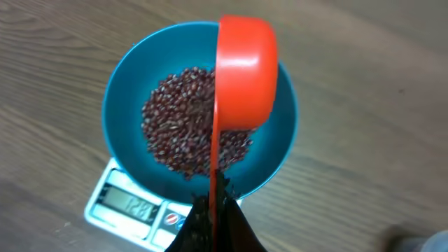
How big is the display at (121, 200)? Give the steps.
Real size ≈ 5.2 cm
Opposite edges: (105, 193), (149, 213)
Size in pixels = √((149 - 105)² + (213 - 193)²) = 48 px
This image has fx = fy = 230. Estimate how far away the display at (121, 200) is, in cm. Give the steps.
Depth = focal length · real size / size in pixels = 230 · 5.2 / 48 = 24.9 cm
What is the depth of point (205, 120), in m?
0.237
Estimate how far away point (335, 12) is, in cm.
37.0
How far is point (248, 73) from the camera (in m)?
0.098
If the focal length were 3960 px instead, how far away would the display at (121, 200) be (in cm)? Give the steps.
Depth = focal length · real size / size in pixels = 3960 · 5.2 / 48 = 429.0 cm
